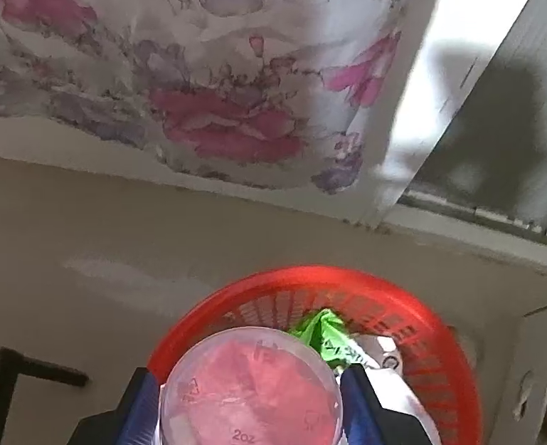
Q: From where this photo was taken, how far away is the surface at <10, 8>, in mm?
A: 239 millimetres
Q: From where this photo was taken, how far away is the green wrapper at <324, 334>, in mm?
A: 292 millimetres
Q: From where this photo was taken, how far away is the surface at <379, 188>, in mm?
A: 568 millimetres
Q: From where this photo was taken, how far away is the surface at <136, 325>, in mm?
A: 654 millimetres
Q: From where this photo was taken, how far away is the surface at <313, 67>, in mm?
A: 218 millimetres
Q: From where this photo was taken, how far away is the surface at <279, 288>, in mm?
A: 261 millimetres
